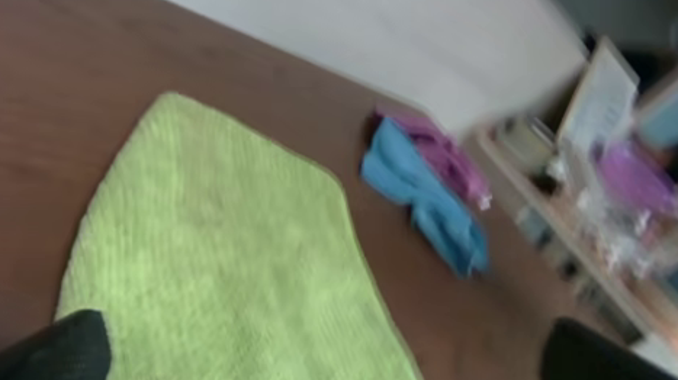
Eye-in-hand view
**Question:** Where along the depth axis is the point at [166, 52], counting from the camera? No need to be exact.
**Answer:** 510 millimeters

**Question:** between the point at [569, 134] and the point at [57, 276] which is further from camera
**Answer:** the point at [569, 134]

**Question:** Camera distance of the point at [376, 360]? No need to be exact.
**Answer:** 390 millimeters

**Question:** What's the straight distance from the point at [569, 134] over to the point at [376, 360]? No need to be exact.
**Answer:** 1392 millimeters

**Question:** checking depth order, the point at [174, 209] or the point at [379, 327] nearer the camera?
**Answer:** the point at [174, 209]

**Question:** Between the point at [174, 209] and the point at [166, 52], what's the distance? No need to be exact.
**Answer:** 242 millimeters

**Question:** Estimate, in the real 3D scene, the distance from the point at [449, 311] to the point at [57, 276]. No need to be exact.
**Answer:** 402 millimeters

